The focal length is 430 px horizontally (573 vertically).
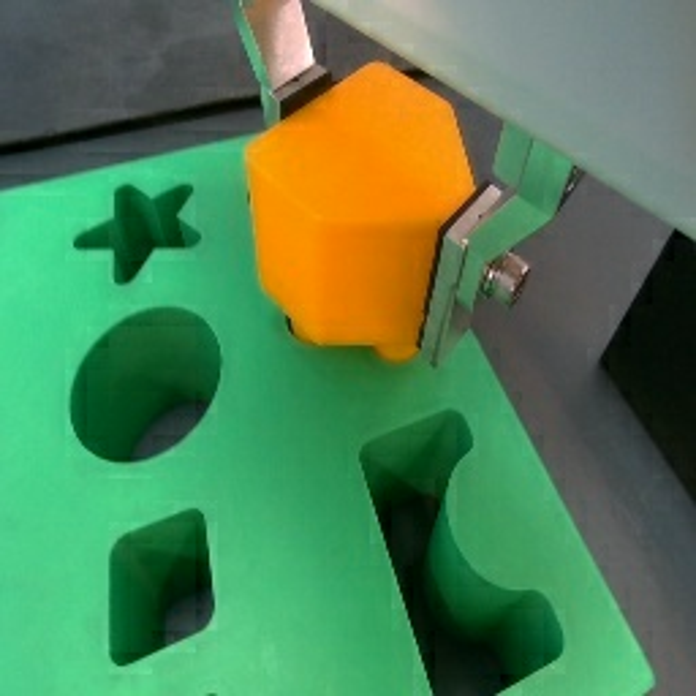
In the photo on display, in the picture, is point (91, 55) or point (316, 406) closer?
point (316, 406)

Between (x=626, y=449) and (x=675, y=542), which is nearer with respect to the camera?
(x=675, y=542)

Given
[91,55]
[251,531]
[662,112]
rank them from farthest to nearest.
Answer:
[91,55]
[251,531]
[662,112]

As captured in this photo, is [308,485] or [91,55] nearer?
[308,485]

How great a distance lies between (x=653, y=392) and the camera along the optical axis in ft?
0.642

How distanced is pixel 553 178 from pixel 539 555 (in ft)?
0.266

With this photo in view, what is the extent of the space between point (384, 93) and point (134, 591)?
0.144 metres

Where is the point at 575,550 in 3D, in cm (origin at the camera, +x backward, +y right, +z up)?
(-12.5, 7.0, -4.4)

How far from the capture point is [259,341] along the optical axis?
0.531ft

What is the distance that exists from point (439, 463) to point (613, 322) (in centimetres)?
14.2

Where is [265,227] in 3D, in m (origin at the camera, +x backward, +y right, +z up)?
(-0.125, -0.022, 0.027)

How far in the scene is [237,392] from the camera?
0.493 feet

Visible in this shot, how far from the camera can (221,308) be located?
0.557 ft

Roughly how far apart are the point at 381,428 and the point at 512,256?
0.198ft

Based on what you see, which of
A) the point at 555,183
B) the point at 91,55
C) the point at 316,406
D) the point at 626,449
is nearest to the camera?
the point at 555,183

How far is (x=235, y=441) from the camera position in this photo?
0.462 feet

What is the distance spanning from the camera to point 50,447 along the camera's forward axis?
0.138 metres

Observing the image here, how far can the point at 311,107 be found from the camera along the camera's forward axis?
0.133 meters

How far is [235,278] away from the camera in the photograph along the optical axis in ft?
0.586

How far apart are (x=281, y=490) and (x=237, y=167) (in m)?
0.139

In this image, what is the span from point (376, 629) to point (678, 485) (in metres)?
0.162

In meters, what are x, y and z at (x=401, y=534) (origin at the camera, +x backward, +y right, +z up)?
(-0.177, 0.025, -0.057)

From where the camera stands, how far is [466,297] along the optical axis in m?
0.113
